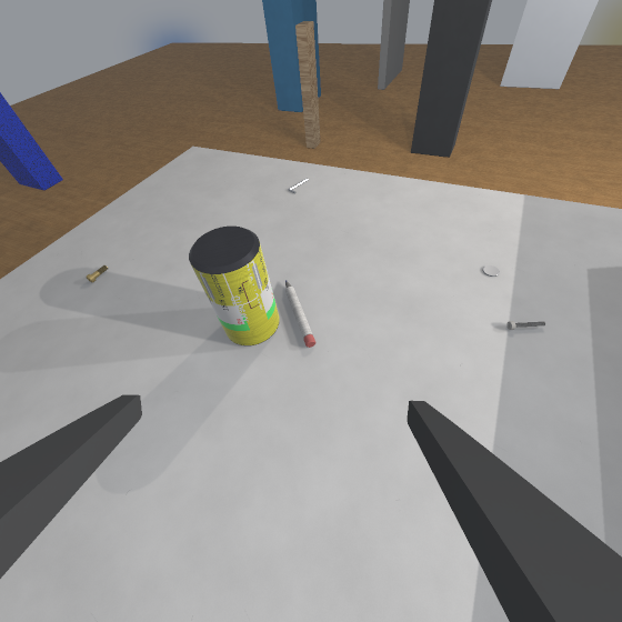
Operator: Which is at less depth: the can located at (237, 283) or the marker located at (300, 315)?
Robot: The can is nearer.
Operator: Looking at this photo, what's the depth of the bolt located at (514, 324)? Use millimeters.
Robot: Estimated at 342 mm.
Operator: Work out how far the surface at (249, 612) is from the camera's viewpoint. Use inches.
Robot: 8.7 in, roughly.
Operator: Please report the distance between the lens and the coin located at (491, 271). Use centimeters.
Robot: Looks like 40.3 cm.
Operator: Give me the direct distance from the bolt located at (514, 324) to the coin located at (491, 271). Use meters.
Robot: Somewhere around 0.090 m.
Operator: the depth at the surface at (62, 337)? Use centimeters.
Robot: It's about 39.7 cm away.
